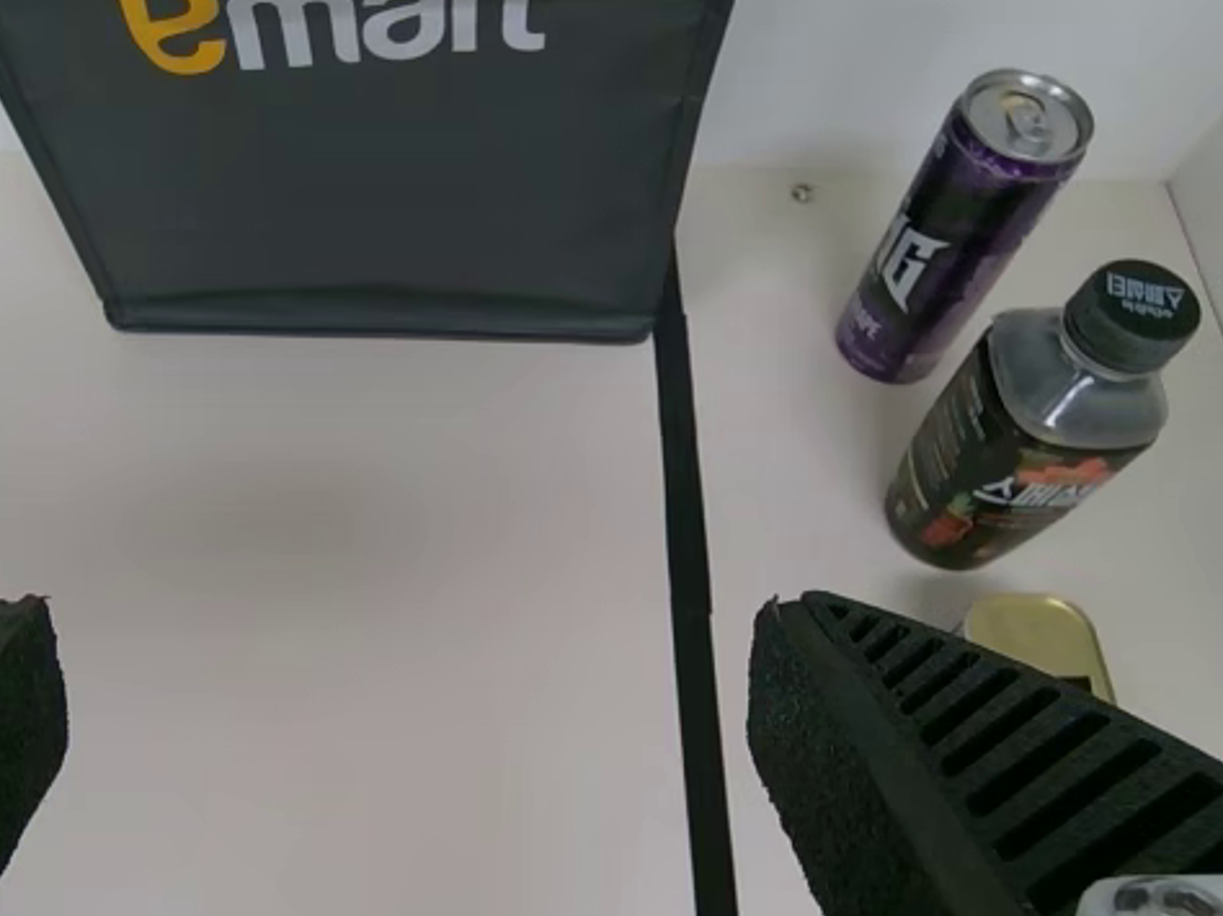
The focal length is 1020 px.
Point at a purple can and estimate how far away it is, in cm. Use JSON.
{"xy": [1012, 140], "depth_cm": 41.0}
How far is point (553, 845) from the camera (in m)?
0.429
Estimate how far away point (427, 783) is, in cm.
43.9
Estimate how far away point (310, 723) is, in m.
0.449
